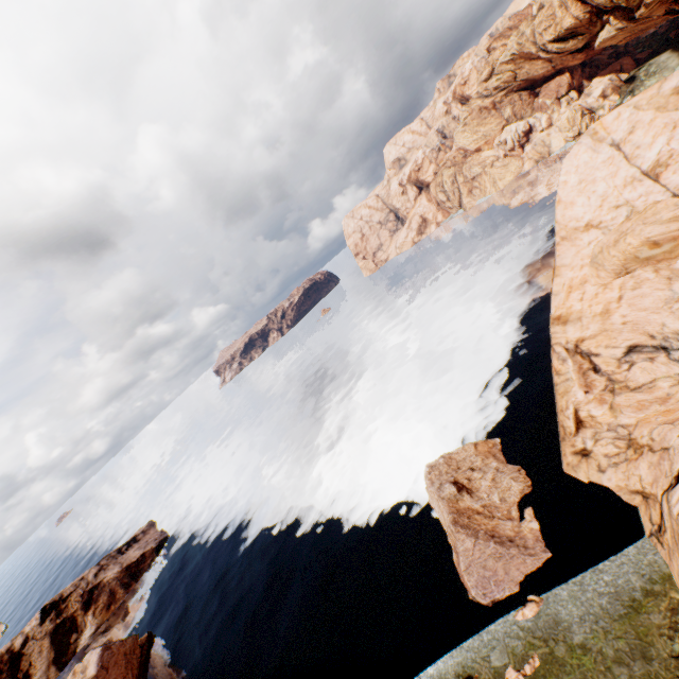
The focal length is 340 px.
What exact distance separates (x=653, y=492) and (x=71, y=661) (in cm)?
9134

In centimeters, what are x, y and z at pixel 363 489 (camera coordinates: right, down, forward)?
(296, 1861, 4209)

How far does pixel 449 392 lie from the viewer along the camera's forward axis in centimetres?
4559

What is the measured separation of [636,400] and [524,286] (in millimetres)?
32843

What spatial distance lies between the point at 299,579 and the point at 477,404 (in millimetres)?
28121

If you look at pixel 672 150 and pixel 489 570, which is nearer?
pixel 672 150

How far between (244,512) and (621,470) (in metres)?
54.8

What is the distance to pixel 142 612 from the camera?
185ft

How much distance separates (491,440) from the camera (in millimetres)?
33906

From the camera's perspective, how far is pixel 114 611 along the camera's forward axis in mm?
64438

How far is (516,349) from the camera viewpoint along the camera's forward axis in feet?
140

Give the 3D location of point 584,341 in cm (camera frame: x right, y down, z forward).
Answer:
(1973, 13, 2739)

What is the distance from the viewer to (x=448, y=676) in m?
21.5

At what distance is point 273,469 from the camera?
213ft

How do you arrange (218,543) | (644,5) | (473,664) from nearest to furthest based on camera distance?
1. (473,664)
2. (218,543)
3. (644,5)

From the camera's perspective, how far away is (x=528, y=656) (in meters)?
19.2

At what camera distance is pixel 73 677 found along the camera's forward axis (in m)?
40.0

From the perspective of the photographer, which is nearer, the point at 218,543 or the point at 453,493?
the point at 453,493

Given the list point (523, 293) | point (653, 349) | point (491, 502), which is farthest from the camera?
point (523, 293)

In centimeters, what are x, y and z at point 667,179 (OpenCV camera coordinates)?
(1948, -947, 2014)

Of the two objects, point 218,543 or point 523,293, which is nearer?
point 523,293

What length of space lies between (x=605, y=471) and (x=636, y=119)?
2335 cm

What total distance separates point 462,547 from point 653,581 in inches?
442
